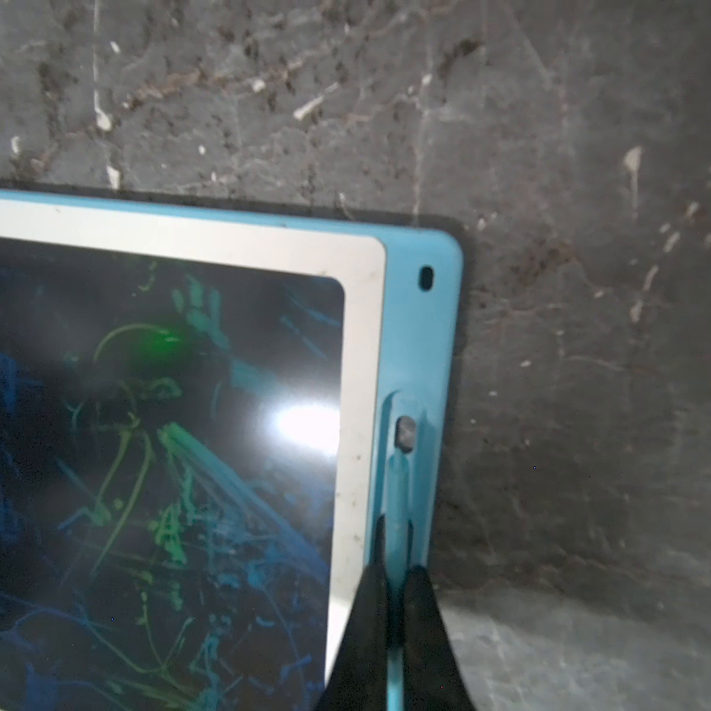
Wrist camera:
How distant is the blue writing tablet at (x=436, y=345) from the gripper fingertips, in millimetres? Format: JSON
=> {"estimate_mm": 54}
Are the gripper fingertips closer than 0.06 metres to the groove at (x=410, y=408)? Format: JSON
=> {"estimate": true}
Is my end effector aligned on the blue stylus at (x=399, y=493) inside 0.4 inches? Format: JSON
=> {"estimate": false}
